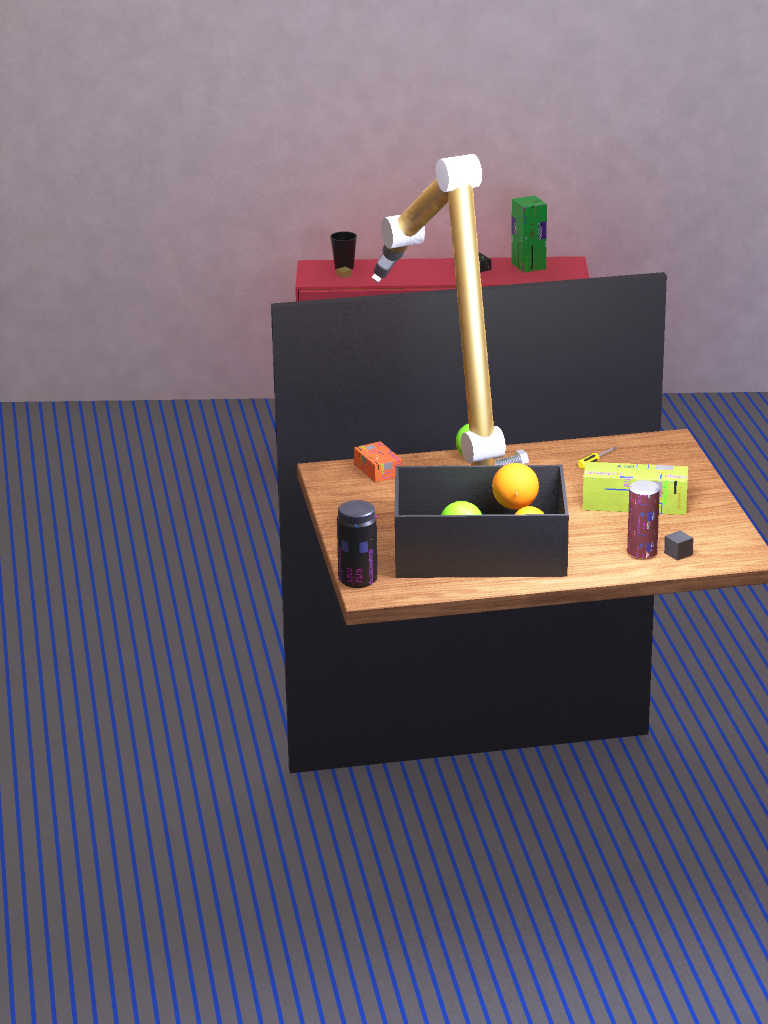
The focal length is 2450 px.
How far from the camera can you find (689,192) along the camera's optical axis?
673.0 centimetres

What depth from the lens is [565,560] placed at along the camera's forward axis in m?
4.26

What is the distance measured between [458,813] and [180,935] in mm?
686

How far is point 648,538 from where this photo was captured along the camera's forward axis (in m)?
4.30

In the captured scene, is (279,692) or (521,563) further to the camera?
(279,692)

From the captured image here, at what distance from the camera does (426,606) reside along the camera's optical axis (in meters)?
4.20

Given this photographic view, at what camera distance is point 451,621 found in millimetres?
5166

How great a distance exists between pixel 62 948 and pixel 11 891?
0.740ft

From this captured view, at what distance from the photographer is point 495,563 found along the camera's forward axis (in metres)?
4.26

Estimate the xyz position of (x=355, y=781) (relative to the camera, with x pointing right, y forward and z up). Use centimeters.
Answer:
(-6.1, 523.4, -57.6)

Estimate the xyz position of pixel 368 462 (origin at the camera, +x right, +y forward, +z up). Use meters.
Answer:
(-0.029, 4.620, 0.093)

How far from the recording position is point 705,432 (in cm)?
676.5

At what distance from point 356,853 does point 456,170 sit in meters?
1.48

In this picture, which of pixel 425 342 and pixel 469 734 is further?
pixel 469 734

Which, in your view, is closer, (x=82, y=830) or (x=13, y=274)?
(x=82, y=830)

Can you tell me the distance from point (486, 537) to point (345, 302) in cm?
76.4

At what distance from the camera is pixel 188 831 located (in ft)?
16.65
